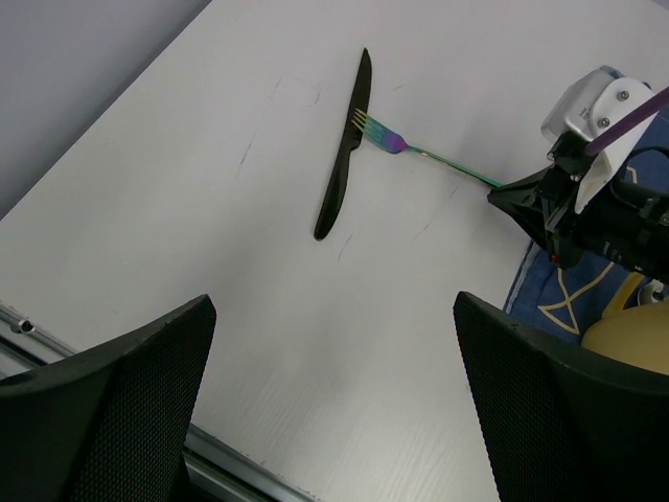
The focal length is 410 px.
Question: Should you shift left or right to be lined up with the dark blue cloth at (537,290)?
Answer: right

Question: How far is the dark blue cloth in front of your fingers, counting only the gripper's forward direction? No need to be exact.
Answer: 14 cm

